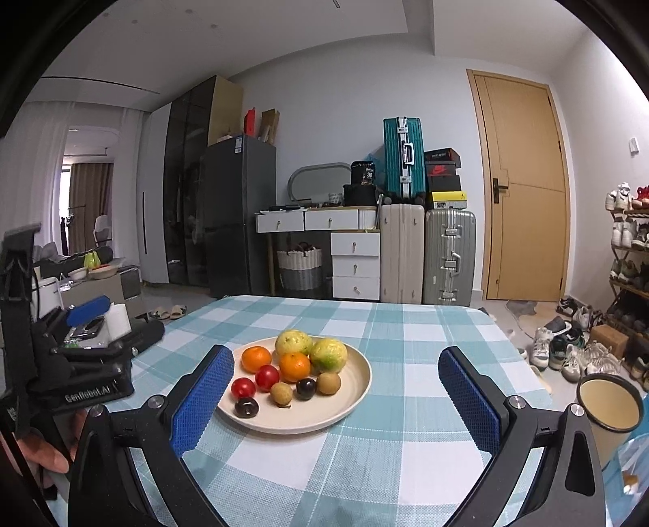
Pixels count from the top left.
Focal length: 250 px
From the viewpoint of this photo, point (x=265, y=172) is 207.4 centimeters away.
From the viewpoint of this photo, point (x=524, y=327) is 133.0 centimeters away.
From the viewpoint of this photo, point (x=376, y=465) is 17.0 centimeters away.
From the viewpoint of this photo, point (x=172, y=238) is 233.4 centimeters away.
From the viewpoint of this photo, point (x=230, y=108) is 203.8 centimeters away.
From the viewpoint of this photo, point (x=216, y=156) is 185.0 centimeters away.
